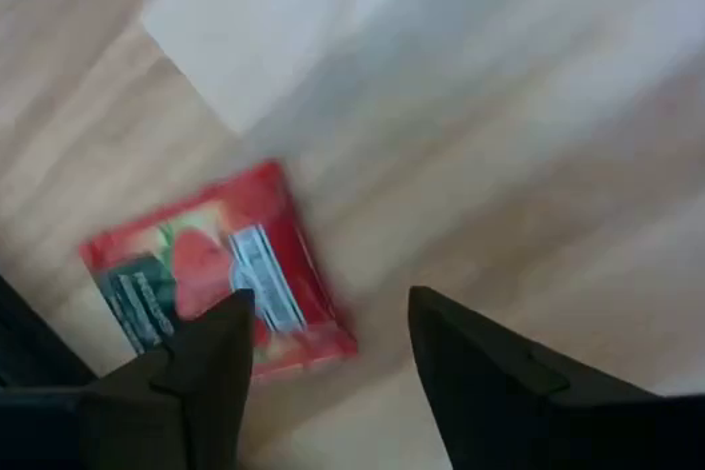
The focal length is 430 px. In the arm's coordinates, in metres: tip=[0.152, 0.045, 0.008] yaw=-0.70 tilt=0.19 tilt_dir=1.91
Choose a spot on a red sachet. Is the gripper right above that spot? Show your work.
Red sachet: at (216, 243)
Where the gripper would land: (341, 278)
Gap right in the image ~ -0.039 m
Gap up in the image ~ 0.009 m
Image right, in the arm's axes = (cos(yaw), sin(yaw)) = (cos(-0.70), sin(-0.70)) = (0.765, -0.644)
Image up, in the arm's axes = (-sin(yaw), cos(yaw)) = (0.644, 0.765)
Move = gap right * image right + gap up * image up = -0.039 * (0.765, -0.644) + 0.009 * (0.644, 0.765) = (-0.024, 0.032) m
New position = tip + move = (0.152, 0.045) + (-0.024, 0.032) = (0.128, 0.077) m
Distance to move = sqrt((-0.024)**2 + 0.032**2) = 0.040 m
Lined up (within 0.02 m)? 0.040 >= 0.02, so no
